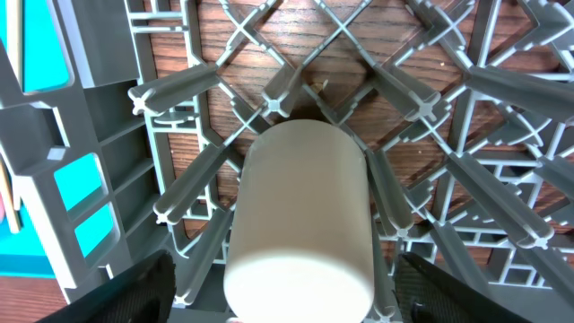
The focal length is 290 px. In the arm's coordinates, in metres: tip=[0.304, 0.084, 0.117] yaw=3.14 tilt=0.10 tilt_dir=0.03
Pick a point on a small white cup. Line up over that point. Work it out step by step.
Small white cup: at (300, 223)
Going straight down, the gripper lands at: (285, 253)
Gap right in the picture ≈ 0.005 m
Gap up in the picture ≈ 0.005 m
Picture right, in the arm's axes = (cos(yaw), sin(yaw)) = (cos(3.14), sin(3.14)) = (-1.000, 0.002)
Picture up, in the arm's axes = (-sin(yaw), cos(yaw)) = (-0.002, -1.000)
Move = gap right × picture right + gap up × picture up = 0.005 × (-1.000, 0.002) + 0.005 × (-0.002, -1.000) = (-0.005, -0.005) m
New position = tip + move = (0.304, 0.084) + (-0.005, -0.005) = (0.299, 0.079) m
Distance to move = √((-0.005)² + (-0.005)²) = 0.007 m
Lined up before the move (within 0.02 m)? 0.007 < 0.02, so yes
